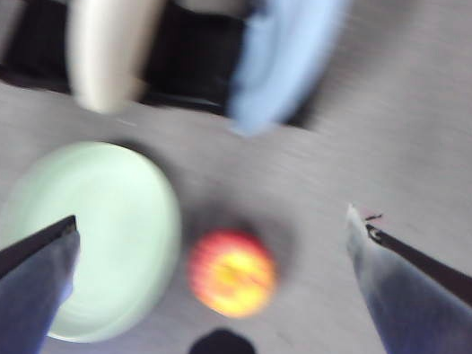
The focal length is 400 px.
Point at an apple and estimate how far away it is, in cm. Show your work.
Pixel: (231, 266)
Opposite edges: (217, 311), (246, 233)
Apparent span = √((246 − 217)² + (311 − 233)²) = 83 px
True span ≈ 6.6 cm
Distance from the camera = focal length × true span / apparent span = 400 × 6.6 / 83 = 31.8 cm
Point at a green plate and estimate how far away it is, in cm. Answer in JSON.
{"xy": [120, 197], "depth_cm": 43.9}
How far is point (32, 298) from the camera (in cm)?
10.1
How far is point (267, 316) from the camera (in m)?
0.369
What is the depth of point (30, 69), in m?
0.495
